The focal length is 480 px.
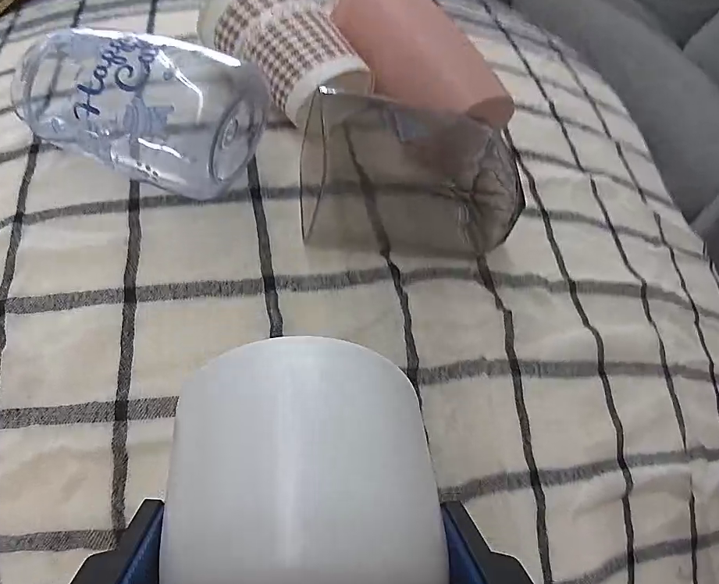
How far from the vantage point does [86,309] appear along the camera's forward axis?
0.579 ft

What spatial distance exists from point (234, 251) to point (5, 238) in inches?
4.46

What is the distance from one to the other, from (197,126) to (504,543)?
20.4 centimetres

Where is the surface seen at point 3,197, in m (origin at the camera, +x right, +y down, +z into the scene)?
(-0.177, -0.059, 0.193)

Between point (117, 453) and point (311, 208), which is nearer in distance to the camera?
point (117, 453)

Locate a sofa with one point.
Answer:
(696,37)

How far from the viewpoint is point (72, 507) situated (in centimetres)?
13.7

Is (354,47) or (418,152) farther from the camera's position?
(354,47)

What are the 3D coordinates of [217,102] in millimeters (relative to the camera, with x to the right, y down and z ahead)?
(-52, -76, 171)

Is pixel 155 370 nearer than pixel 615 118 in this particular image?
Yes

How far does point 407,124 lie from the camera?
0.199 metres

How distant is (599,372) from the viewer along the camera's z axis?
226mm

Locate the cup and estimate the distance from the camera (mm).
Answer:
[304, 520], 75 mm

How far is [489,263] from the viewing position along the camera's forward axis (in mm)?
239

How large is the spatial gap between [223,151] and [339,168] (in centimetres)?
4.9

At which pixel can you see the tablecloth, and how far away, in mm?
[73,342], 168 mm

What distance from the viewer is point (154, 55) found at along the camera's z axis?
0.167m

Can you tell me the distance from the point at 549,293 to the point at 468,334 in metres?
0.062

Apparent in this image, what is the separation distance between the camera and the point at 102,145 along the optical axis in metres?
0.175

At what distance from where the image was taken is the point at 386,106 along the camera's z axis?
0.199m
